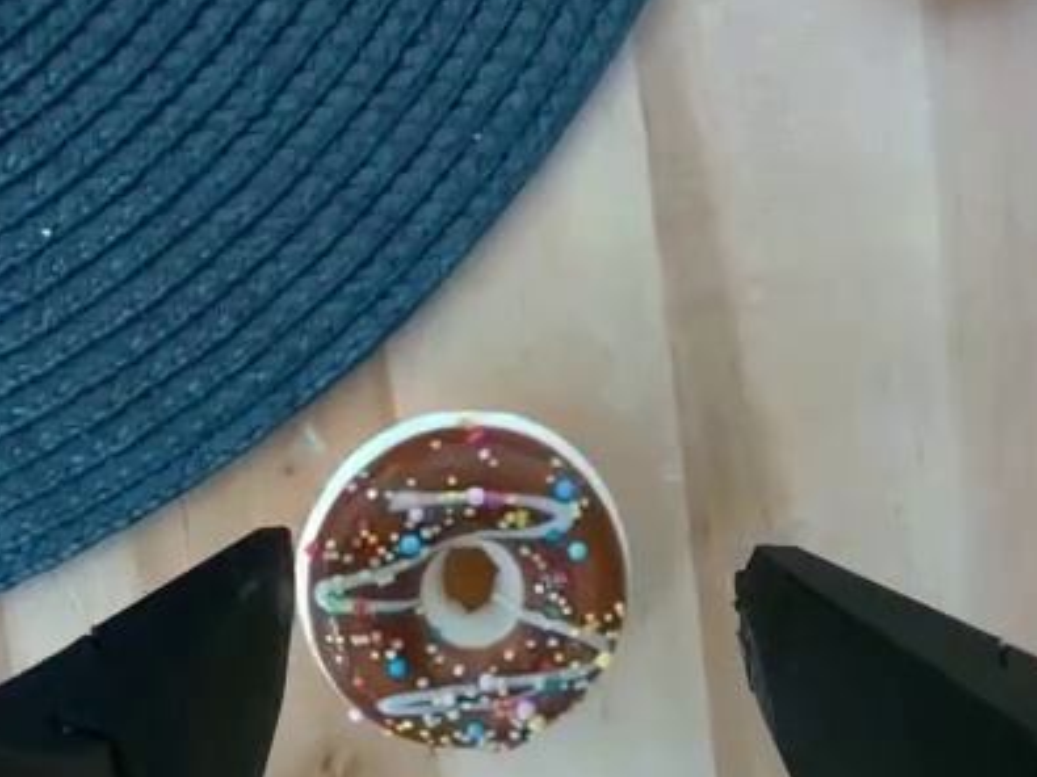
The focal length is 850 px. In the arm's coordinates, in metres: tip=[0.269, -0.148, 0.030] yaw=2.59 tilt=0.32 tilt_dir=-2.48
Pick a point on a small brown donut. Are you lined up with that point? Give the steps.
Small brown donut: at (463, 581)
Where the gripper would land: (517, 562)
Offset right in the image: about -0.007 m
Offset up in the image: about -0.003 m
Image right, in the arm's axes = (cos(yaw), sin(yaw)) = (cos(2.59), sin(2.59)) = (-0.852, 0.524)
Image up, in the arm's axes = (-sin(yaw), cos(yaw)) = (-0.524, -0.852)
Move = offset right * image right + offset up * image up = -0.007 * (-0.852, 0.524) + (-0.003) * (-0.524, -0.852) = (0.008, -0.001) m
New position = tip + move = (0.269, -0.148) + (0.008, -0.001) = (0.277, -0.149) m
Length of the move = sqrt(0.008^2 + (-0.001)^2) = 0.008 m
Lined up (within 0.02 m)? 0.008 < 0.02, so yes
